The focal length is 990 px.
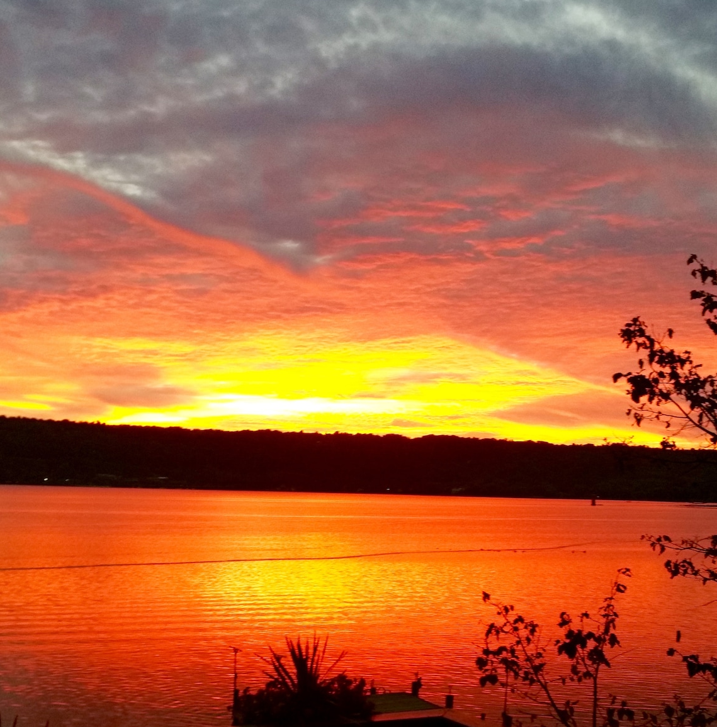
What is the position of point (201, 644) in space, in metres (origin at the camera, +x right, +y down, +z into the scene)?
(-4.03, 7.24, 25.40)

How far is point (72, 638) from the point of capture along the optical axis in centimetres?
2640

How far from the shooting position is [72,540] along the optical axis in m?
69.5

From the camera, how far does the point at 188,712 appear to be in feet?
56.8

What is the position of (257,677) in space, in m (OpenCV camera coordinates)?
(-2.10, 6.54, 20.56)

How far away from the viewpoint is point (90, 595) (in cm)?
3708

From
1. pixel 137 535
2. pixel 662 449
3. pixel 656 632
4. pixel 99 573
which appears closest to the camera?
pixel 662 449

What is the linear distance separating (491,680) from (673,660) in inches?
605

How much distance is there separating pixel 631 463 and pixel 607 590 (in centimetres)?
3707

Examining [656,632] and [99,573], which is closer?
[656,632]

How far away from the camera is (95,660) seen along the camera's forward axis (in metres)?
22.9

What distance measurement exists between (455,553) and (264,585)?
25.3m

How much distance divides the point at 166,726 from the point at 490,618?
17.5 meters

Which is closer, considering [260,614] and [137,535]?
[260,614]

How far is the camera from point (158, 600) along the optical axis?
120ft

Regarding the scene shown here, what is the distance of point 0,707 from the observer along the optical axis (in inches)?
681

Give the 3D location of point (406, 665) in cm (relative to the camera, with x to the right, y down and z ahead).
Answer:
(110, 693, 2265)

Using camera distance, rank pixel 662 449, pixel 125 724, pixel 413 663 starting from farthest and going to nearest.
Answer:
pixel 413 663 > pixel 125 724 > pixel 662 449

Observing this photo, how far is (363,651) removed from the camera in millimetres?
24657

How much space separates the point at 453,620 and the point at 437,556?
3162 centimetres

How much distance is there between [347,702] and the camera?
887 centimetres

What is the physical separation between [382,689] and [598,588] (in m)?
27.7
